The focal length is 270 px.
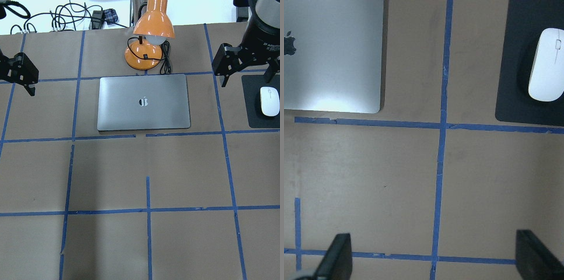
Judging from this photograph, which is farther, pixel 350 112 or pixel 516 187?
pixel 516 187

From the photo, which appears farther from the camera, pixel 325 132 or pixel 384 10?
pixel 325 132

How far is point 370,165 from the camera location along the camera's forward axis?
1.519 ft

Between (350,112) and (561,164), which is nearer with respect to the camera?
(350,112)

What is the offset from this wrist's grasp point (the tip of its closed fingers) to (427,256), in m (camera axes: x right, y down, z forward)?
(0.002, 0.153, 0.330)

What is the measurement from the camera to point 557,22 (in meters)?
0.438

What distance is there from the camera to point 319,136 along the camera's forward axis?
0.453 m

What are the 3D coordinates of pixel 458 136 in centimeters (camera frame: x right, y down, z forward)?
(5.7, -0.6, 46.0)

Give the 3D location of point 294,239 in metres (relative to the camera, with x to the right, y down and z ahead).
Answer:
(-0.233, 0.180, 0.479)

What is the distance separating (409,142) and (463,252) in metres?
0.221

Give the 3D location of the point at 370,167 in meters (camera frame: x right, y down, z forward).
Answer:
(-0.092, 0.048, 0.464)

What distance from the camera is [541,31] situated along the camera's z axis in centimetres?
43.9

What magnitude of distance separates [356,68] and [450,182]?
24.7 centimetres

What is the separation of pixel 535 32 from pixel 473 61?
106 millimetres

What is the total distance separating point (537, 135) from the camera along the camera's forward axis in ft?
1.523

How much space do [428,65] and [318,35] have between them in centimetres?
18.2

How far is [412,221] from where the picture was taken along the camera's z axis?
1.576ft

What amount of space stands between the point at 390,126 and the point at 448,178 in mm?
134

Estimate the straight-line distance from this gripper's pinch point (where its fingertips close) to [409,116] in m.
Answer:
0.309

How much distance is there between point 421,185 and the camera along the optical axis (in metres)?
0.471

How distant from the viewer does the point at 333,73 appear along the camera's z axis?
43.2 cm

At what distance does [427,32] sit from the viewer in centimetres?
43.3

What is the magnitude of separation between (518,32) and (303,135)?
39.0 centimetres

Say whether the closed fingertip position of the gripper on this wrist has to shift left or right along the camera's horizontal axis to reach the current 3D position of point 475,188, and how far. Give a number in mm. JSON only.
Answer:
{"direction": "right", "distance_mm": 85}

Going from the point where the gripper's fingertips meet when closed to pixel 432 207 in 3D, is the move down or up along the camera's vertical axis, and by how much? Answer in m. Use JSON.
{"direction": "down", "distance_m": 0.061}
